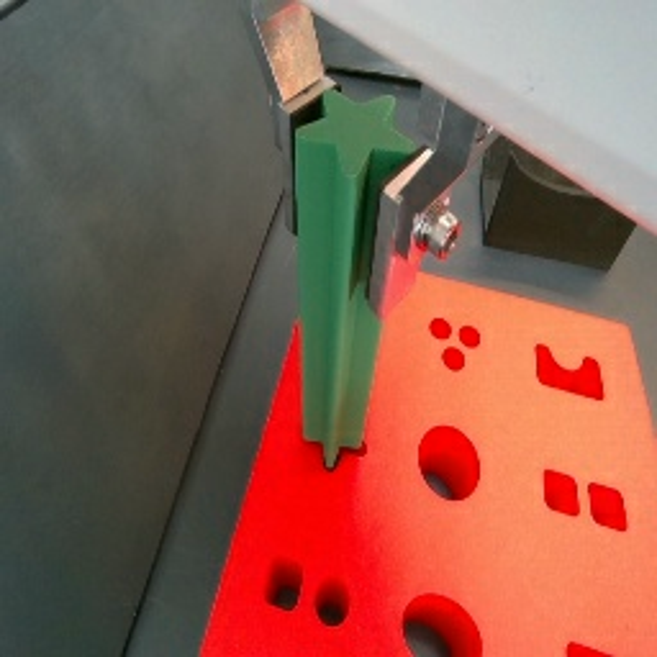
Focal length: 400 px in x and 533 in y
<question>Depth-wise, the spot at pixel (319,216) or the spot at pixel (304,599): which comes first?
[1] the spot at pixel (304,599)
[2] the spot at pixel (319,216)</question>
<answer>[2]</answer>
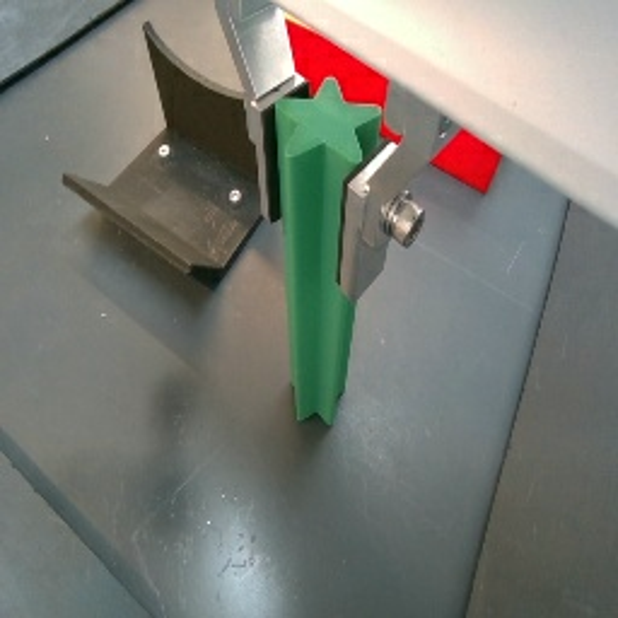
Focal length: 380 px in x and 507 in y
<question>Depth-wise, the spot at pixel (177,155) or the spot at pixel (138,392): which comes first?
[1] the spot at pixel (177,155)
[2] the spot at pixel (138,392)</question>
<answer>[2]</answer>
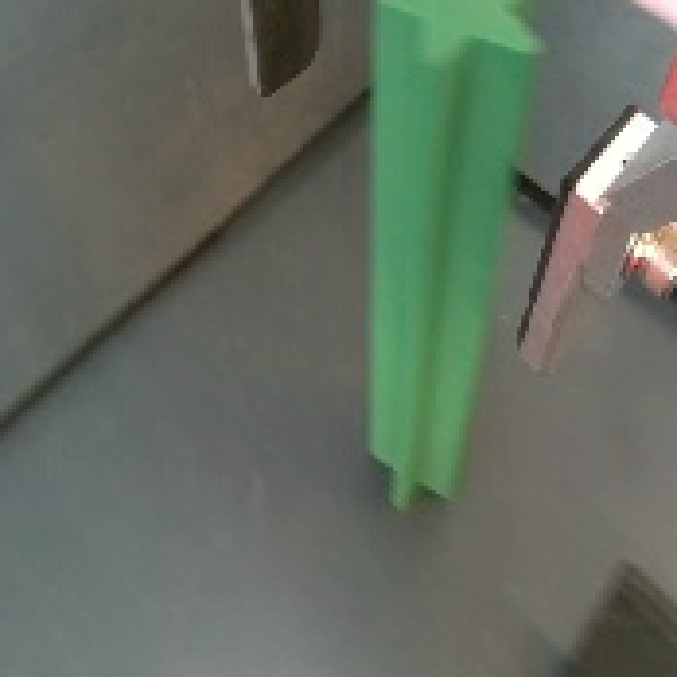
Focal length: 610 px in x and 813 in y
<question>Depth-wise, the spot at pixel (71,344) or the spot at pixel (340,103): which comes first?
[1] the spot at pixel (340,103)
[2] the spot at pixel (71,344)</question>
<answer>[2]</answer>
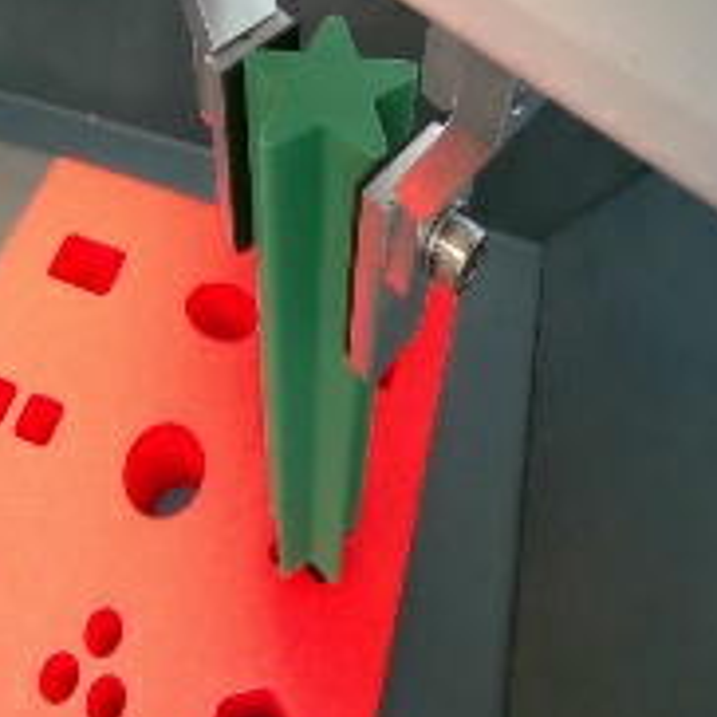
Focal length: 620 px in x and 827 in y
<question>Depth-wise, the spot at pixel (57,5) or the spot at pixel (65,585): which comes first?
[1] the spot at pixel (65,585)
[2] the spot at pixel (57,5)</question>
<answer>[1]</answer>
